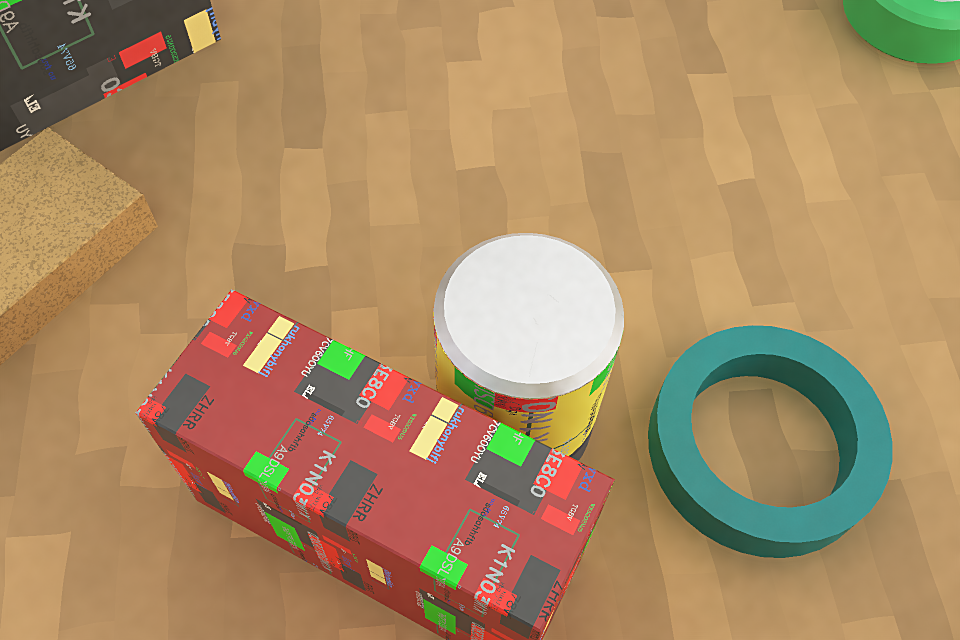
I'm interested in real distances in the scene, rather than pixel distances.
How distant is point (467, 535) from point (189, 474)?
0.133 meters

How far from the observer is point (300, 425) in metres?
0.353

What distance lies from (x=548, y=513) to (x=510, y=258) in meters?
0.102

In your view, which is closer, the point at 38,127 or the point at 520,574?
the point at 520,574

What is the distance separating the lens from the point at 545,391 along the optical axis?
0.354 metres

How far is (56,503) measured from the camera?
0.439 m

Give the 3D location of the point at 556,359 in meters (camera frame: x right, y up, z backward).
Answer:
(0.029, -0.015, -0.358)

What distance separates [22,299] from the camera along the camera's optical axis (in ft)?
1.507

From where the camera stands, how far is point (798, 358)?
459 mm

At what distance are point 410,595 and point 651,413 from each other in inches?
6.12

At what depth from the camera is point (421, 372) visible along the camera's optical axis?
47.7 cm

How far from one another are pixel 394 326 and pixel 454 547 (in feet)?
0.582

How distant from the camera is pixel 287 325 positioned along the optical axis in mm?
374

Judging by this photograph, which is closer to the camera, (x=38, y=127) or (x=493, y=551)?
(x=493, y=551)

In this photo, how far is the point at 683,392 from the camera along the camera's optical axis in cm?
44.8

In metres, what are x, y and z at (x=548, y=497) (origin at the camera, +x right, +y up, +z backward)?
(0.024, -0.063, -0.342)

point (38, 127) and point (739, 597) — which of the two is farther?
point (38, 127)
